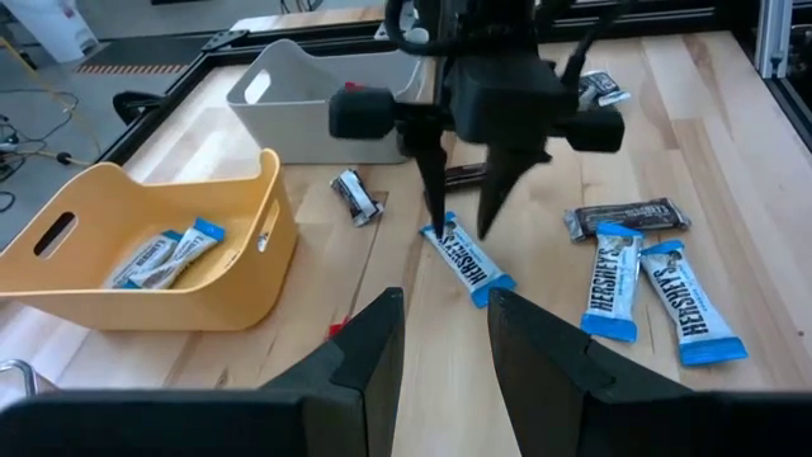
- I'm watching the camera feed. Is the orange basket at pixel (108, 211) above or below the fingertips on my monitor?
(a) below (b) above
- b
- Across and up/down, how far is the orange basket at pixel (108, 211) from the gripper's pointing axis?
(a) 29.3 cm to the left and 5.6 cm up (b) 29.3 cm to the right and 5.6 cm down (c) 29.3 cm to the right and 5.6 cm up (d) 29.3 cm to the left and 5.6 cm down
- d
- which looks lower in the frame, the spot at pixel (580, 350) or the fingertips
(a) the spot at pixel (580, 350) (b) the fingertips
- a
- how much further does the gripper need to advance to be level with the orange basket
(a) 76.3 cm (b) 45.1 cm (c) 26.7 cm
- c
